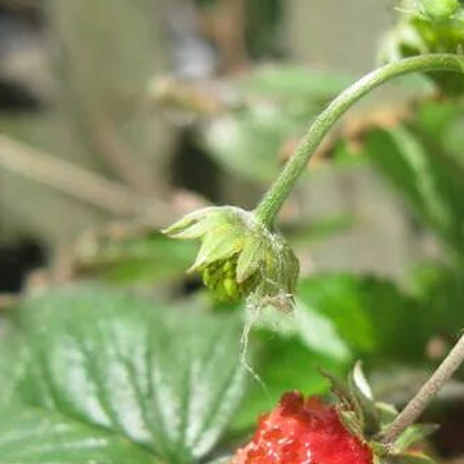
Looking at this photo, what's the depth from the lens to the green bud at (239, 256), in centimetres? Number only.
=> 16.0
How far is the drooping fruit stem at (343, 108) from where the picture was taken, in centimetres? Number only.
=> 15.9
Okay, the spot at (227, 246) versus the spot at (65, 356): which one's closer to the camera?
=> spot at (227, 246)
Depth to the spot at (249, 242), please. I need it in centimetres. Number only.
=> 16.0
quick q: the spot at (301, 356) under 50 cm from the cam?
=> yes
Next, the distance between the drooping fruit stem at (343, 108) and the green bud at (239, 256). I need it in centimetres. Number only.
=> 1.7
